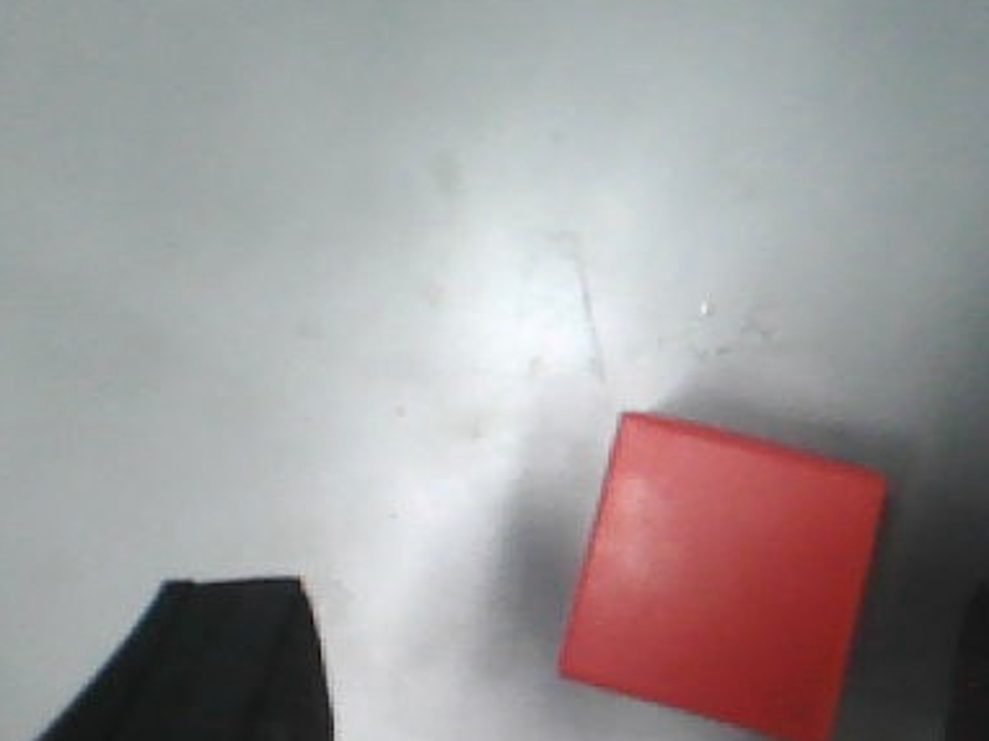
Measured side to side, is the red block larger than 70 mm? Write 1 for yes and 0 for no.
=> 0
